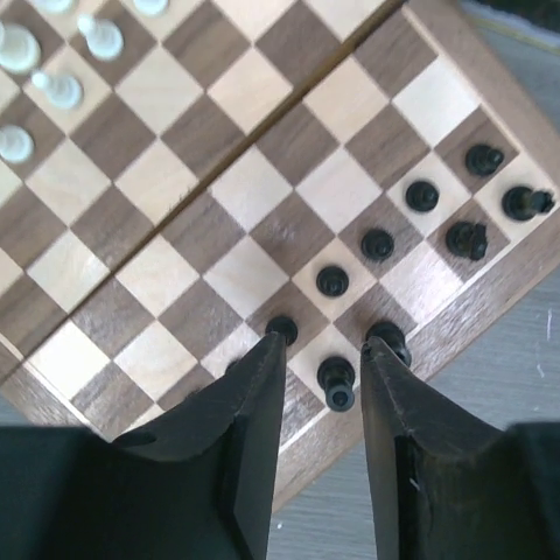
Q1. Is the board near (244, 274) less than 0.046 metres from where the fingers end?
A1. no

